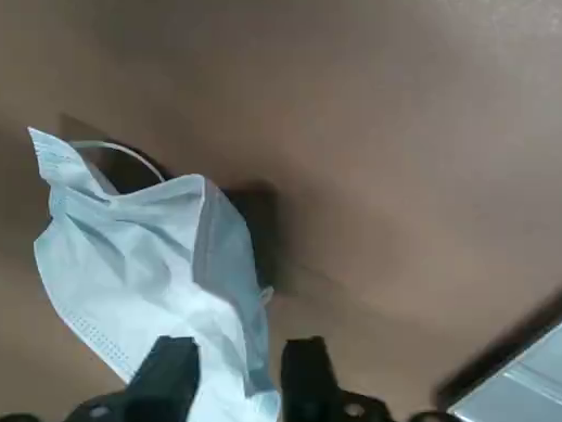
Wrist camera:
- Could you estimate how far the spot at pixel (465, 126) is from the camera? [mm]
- Maybe 158 mm.
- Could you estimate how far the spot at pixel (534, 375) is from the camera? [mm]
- Maybe 205 mm.
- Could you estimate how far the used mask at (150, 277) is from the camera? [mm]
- Maybe 207 mm.
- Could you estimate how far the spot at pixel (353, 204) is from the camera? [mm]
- Maybe 182 mm.
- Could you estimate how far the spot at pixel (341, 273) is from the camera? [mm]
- Maybe 201 mm.
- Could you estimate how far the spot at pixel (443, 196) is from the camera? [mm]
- Maybe 173 mm.
